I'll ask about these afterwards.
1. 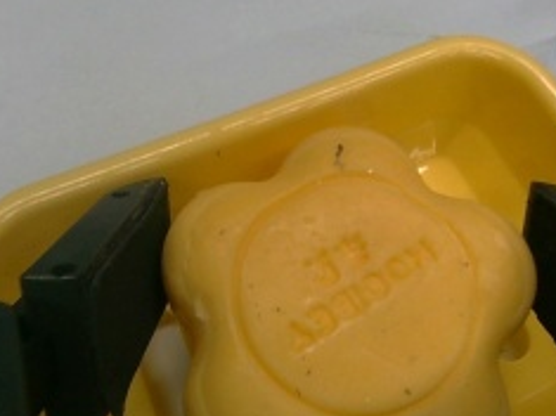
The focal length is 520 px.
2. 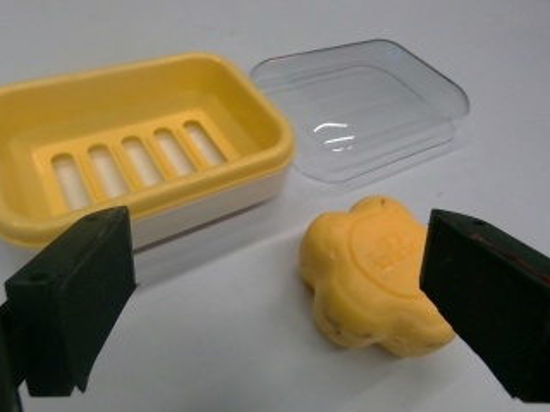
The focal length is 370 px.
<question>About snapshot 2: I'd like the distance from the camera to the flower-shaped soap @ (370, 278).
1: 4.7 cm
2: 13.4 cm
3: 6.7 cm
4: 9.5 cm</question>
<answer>2</answer>
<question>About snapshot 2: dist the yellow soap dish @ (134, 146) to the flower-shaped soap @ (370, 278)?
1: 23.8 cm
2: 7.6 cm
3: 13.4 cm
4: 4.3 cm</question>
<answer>3</answer>
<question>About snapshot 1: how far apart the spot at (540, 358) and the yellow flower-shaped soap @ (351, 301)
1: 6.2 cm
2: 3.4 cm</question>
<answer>1</answer>
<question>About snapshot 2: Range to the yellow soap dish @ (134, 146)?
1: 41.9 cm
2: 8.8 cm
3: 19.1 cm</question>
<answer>3</answer>
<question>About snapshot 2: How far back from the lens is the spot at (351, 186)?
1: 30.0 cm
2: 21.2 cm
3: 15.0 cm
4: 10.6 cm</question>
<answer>2</answer>
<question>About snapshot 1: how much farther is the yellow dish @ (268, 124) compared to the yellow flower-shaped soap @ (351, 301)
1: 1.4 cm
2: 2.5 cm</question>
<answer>2</answer>
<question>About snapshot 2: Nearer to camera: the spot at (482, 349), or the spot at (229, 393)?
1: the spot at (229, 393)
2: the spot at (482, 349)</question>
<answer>2</answer>
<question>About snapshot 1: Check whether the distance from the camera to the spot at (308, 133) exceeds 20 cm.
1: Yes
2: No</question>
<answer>2</answer>
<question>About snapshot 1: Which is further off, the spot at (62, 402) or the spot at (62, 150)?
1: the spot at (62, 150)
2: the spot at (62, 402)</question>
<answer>1</answer>
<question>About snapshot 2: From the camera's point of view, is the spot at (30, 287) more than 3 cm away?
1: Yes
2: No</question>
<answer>1</answer>
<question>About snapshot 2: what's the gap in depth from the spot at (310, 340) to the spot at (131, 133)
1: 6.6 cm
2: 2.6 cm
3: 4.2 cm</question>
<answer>3</answer>
